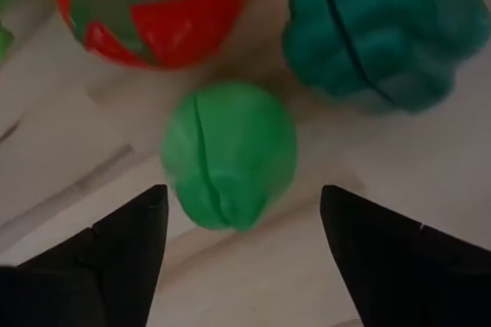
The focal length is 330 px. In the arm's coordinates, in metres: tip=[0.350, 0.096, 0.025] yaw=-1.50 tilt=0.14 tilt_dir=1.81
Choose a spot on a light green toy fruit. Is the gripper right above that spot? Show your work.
Light green toy fruit: at (228, 144)
Spot straight below the gripper: (246, 204)
Error right in the image ≈ -0.005 m
Error up in the image ≈ 0.023 m
Image right, in the arm's axes = (cos(yaw), sin(yaw)) = (cos(-1.50), sin(-1.50)) = (0.071, -0.997)
Image up, in the arm's axes = (-sin(yaw), cos(yaw)) = (0.997, 0.071)
Move = error right × image right + error up × image up = -0.005 × (0.071, -0.997) + 0.023 × (0.997, 0.071) = (0.023, 0.007) m
Goal = tip + move = (0.350, 0.096) + (0.023, 0.007) = (0.373, 0.103) m
Length of the move = √(0.023² + 0.007²) = 0.024 m
Lined up (within 0.02 m)? 0.024 ≥ 0.02, so no
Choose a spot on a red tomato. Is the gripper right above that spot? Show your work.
Red tomato: at (183, 24)
Spot straight below the gripper: (246, 204)
Error right in the image ≈ -0.016 m
Error up in the image ≈ 0.056 m
Image right, in the arm's axes = (cos(yaw), sin(yaw)) = (cos(-1.50), sin(-1.50)) = (0.071, -0.997)
Image up, in the arm's axes = (-sin(yaw), cos(yaw)) = (0.997, 0.071)
Move = error right × image right + error up × image up = -0.016 × (0.071, -0.997) + 0.056 × (0.997, 0.071) = (0.055, 0.020) m
Goal = tip + move = (0.350, 0.096) + (0.055, 0.020) = (0.405, 0.116) m
Length of the move = √(0.055² + 0.020²) = 0.059 m
Lined up (within 0.02 m)? 0.059 ≥ 0.02, so no
